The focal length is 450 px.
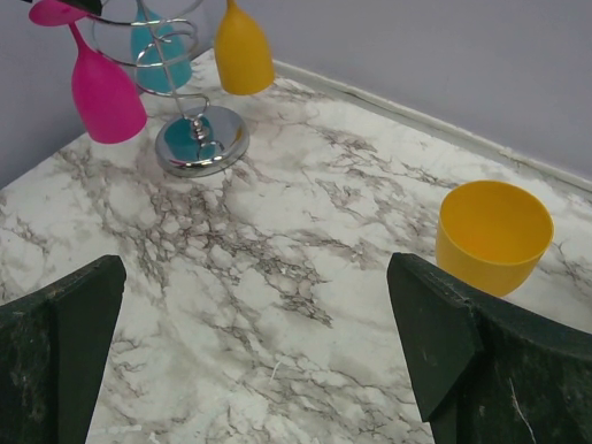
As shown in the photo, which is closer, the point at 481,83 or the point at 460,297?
the point at 460,297

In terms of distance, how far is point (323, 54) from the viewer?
762 mm

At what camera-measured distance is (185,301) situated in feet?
1.743

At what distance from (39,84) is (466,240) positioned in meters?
0.677

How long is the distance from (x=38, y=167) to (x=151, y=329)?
385 millimetres

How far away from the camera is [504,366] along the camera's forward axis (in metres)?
0.080

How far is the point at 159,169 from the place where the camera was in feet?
2.225

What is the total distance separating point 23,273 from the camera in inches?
22.94

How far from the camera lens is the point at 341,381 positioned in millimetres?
459

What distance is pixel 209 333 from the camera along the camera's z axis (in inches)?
19.84

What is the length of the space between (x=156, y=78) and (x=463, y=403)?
61.9 centimetres

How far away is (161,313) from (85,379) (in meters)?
0.427

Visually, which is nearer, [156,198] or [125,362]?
[125,362]

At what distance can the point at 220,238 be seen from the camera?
0.585 metres

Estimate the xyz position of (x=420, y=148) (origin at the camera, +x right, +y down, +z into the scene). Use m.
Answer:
(0.176, -0.104, 0.650)

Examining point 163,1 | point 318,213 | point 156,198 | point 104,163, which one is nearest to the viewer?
point 318,213

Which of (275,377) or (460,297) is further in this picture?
(275,377)

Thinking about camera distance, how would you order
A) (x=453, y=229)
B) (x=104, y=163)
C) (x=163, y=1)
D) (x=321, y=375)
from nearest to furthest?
(x=453, y=229) < (x=321, y=375) < (x=104, y=163) < (x=163, y=1)

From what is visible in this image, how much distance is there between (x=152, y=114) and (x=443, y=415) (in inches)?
29.77

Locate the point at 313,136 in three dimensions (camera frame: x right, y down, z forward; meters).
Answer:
(0.026, -0.131, 0.689)

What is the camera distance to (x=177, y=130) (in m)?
0.701

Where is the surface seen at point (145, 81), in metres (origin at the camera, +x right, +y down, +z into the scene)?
(-0.207, -0.193, 0.605)

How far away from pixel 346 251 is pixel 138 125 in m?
0.316
